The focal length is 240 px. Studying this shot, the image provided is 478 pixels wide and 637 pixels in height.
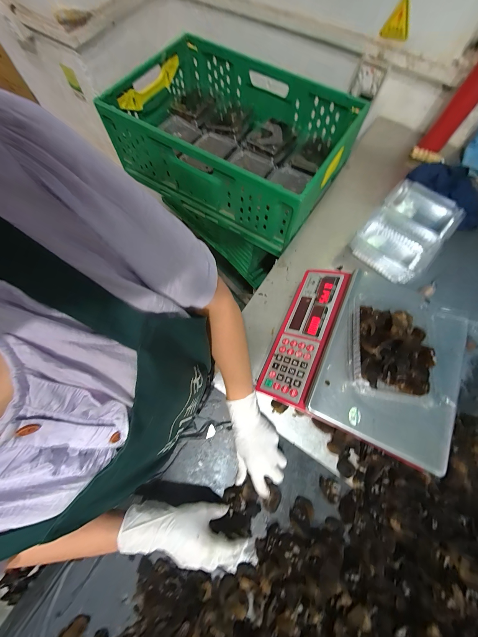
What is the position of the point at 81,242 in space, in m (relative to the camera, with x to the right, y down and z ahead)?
(-0.114, -0.055, 0.174)

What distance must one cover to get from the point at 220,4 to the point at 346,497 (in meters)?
1.40

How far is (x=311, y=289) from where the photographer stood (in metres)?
0.53

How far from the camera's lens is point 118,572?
39.7 cm

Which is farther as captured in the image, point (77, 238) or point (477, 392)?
point (477, 392)

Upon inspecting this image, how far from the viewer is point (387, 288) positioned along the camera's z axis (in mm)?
452

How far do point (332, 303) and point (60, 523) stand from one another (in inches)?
19.35

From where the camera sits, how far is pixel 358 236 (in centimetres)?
55.3

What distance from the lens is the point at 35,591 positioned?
1.259 feet

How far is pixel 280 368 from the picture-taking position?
46.4 cm

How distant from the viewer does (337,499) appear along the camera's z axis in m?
0.43

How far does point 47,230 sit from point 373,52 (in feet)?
3.28

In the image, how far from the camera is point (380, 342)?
14.81 inches

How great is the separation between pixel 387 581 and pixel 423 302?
0.46 meters

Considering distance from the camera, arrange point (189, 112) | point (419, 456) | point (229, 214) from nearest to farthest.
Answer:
point (419, 456)
point (229, 214)
point (189, 112)

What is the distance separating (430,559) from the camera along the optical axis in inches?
14.87

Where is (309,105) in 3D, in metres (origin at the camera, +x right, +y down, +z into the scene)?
(0.203, -0.615, 0.694)

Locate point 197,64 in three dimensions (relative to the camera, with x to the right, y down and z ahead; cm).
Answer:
(-13.2, -80.1, 76.0)

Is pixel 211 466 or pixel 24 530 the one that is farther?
pixel 211 466

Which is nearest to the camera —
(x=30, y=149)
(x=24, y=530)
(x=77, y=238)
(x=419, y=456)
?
(x=30, y=149)

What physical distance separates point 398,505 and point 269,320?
401 millimetres

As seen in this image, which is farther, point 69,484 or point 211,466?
point 211,466

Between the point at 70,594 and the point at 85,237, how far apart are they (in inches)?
22.33
